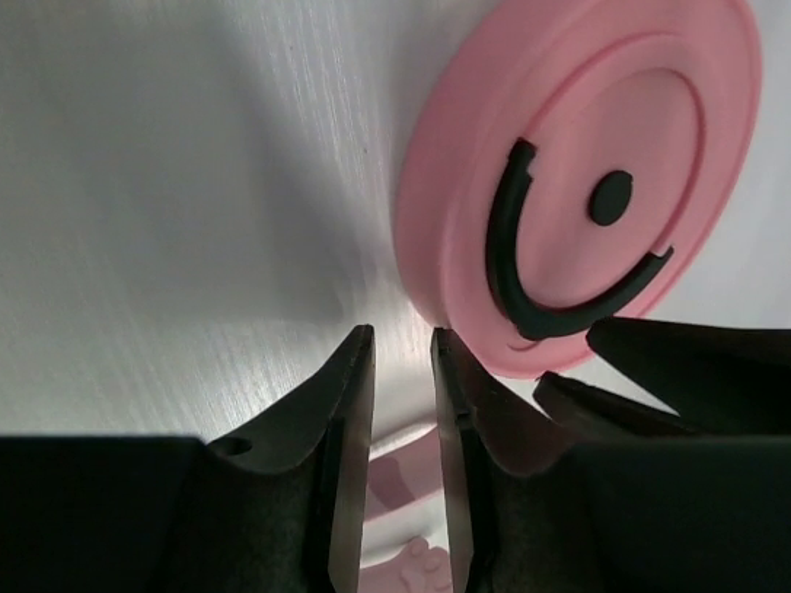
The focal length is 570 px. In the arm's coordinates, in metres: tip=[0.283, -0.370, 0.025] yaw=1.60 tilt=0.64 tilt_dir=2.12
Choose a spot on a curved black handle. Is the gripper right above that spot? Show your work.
Curved black handle: pixel (536, 322)
Spot straight below the gripper: (381, 318)
Gap right in the image ≈ 0.042 m
Gap up in the image ≈ -0.006 m
Image right, in the arm's axes = (cos(yaw), sin(yaw)) = (cos(1.60), sin(1.60)) = (-0.029, 1.000)
Image up, in the arm's axes = (-sin(yaw), cos(yaw)) = (-1.000, -0.029)
Move = gap right · image right + gap up · image up = 0.042 · (-0.029, 1.000) + (-0.006) · (-1.000, -0.029) = (0.005, 0.042) m
New position = tip + move = (0.283, -0.370) + (0.005, 0.042) = (0.288, -0.328) m
Length of the move = √(0.005² + 0.042²) = 0.042 m
Lined up (within 0.02 m)? 0.042 ≥ 0.02, so no
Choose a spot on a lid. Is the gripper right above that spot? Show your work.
Lid: pixel (579, 144)
Spot straight below the gripper: (381, 318)
Gap right in the image ≈ 0.051 m
Gap up in the image ≈ 0.046 m
Image right, in the arm's axes = (cos(yaw), sin(yaw)) = (cos(1.60), sin(1.60)) = (-0.029, 1.000)
Image up, in the arm's axes = (-sin(yaw), cos(yaw)) = (-1.000, -0.029)
Move = gap right · image right + gap up · image up = 0.051 · (-0.029, 1.000) + 0.046 · (-1.000, -0.029) = (-0.047, 0.050) m
New position = tip + move = (0.283, -0.370) + (-0.047, 0.050) = (0.236, -0.320) m
Length of the move = √((-0.047)² + 0.050²) = 0.069 m
Lined up (within 0.02 m)? 0.069 ≥ 0.02, so no
